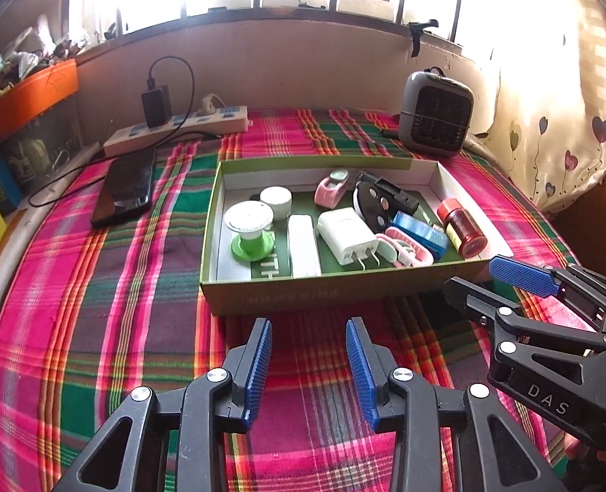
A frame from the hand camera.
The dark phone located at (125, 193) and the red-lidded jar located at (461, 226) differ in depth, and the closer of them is the red-lidded jar.
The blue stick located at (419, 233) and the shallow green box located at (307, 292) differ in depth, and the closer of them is the shallow green box.
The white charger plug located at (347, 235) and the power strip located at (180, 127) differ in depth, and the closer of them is the white charger plug.
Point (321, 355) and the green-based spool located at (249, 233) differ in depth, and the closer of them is point (321, 355).
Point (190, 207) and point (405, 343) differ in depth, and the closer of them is point (405, 343).
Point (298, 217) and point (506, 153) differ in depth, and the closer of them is point (298, 217).
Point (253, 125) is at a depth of 0.41 m.
